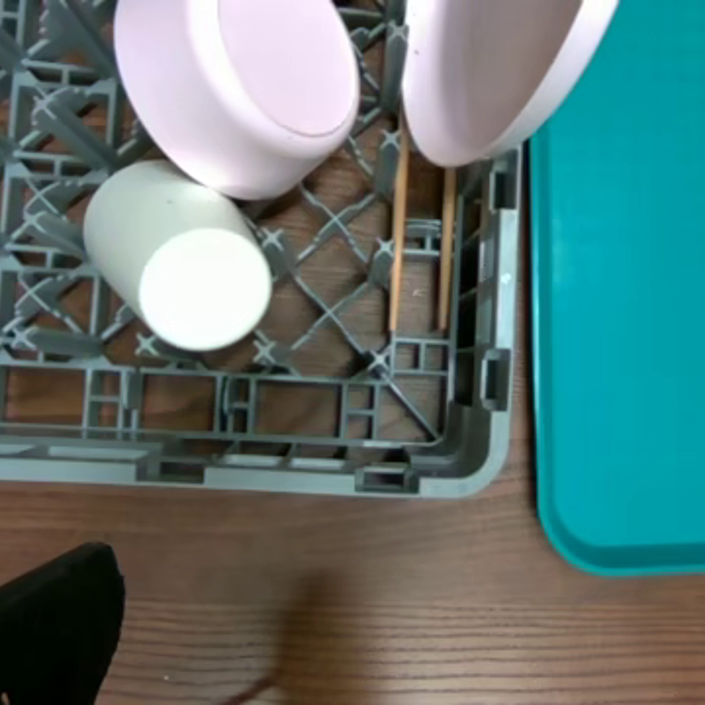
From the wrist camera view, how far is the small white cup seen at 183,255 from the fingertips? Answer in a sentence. It measures 8 inches.
